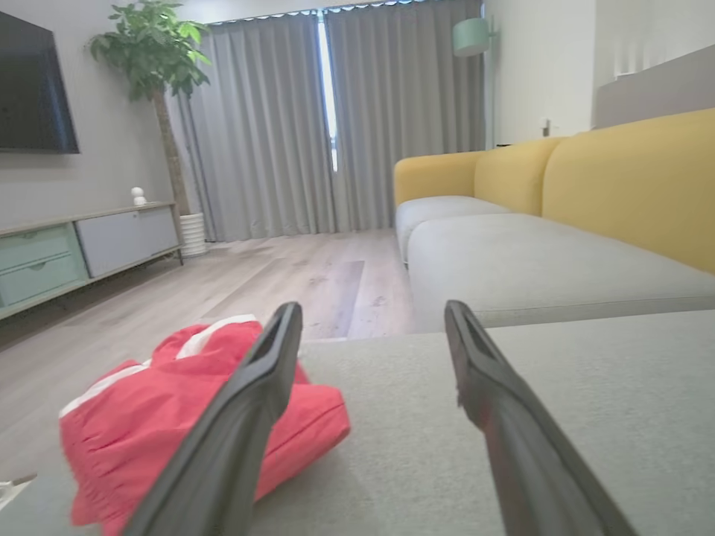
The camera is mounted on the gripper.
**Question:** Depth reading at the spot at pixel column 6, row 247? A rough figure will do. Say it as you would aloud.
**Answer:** Five feet

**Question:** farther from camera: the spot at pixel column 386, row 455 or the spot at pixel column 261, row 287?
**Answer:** The spot at pixel column 261, row 287

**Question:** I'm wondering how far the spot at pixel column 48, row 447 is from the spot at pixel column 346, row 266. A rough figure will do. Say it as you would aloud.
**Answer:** Six feet

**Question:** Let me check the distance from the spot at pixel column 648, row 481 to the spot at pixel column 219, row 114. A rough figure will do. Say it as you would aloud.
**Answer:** Fourteen feet

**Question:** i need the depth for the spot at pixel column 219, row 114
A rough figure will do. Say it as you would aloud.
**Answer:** Twelve feet

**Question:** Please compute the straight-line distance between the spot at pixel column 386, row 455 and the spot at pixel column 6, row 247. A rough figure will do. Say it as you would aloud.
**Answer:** Seven feet

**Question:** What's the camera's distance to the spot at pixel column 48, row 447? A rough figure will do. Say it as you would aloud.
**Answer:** Three feet

